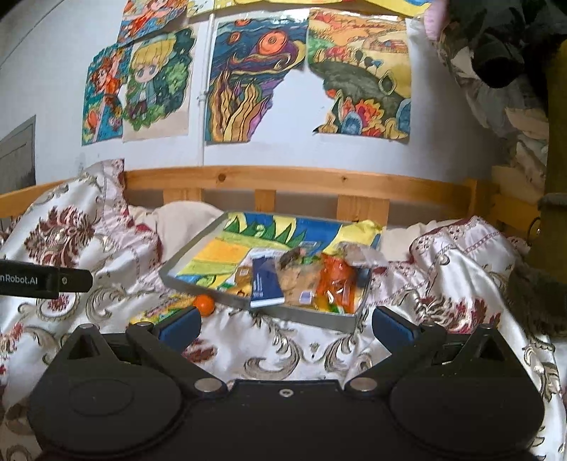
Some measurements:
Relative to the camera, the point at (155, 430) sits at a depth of 3.7 centimetres.
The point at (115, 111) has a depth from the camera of 66.7 centimetres.
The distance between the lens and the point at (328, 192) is 57.7 centimetres.
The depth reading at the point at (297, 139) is 62.2 centimetres.
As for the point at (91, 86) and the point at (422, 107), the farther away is the point at (91, 86).
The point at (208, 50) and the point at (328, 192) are 52.9 centimetres apart.
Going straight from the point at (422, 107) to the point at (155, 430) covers 72.5 centimetres.
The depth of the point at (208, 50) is 57.4 centimetres.
